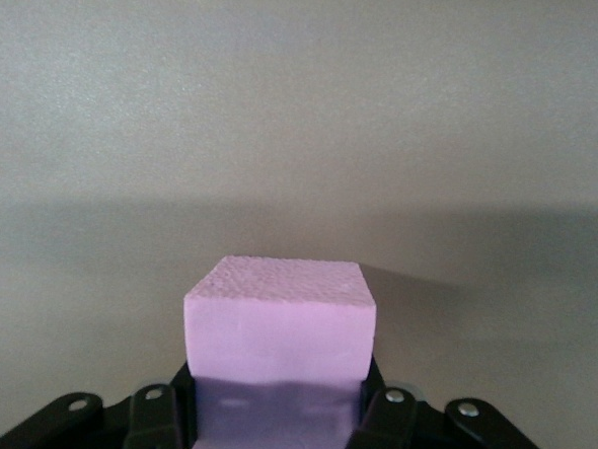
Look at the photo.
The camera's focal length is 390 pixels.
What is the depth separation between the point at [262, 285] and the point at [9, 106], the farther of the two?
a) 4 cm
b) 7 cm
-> a)
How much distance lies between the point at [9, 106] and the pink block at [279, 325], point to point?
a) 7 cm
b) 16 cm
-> b)
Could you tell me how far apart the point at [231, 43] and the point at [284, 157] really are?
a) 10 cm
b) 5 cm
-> b)
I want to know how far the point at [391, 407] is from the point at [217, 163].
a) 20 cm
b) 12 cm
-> b)
